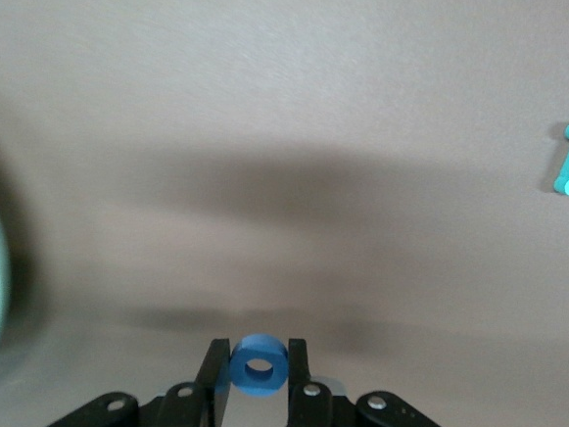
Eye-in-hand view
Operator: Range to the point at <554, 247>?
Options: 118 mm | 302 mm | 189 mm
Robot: 189 mm
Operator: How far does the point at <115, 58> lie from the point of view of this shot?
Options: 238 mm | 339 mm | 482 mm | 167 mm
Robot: 167 mm
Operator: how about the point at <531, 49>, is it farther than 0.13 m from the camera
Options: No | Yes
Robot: Yes
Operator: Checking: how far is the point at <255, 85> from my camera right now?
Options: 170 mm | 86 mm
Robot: 170 mm
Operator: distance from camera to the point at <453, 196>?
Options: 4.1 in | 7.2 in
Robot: 7.2 in
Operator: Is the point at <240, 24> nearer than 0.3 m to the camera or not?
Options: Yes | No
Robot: Yes
